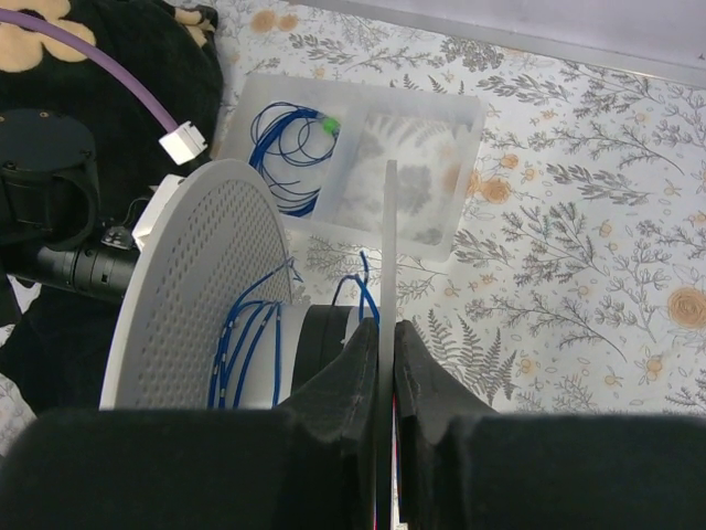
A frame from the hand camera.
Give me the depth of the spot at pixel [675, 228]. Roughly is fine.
That's 451 millimetres.
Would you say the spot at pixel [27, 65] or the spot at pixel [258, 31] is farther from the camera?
the spot at pixel [258, 31]
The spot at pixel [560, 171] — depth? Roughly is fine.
About 502 millimetres.
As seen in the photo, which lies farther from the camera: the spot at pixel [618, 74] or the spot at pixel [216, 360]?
The spot at pixel [618, 74] is further.
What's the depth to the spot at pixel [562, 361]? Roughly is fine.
I'd say 451 millimetres.
